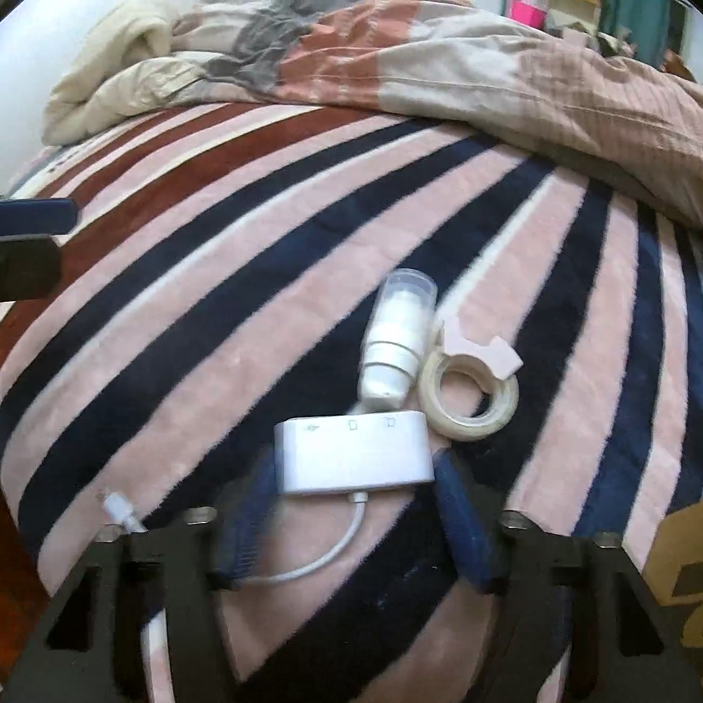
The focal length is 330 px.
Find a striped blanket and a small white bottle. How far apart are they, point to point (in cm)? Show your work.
Striped blanket: at (233, 245), depth ≈ 18.0 cm
Small white bottle: at (401, 323), depth ≈ 13.0 cm
Offset across the image ≈ 10.6 cm
Depth offset = 18.0 − 13.0 = 5.0 cm
Distance = √(offset across the image² + depth offset²) = √(10.6² + 5.0²) = 11.7 cm
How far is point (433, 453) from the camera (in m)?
0.123
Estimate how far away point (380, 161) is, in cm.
23.4
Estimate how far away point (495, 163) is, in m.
0.251
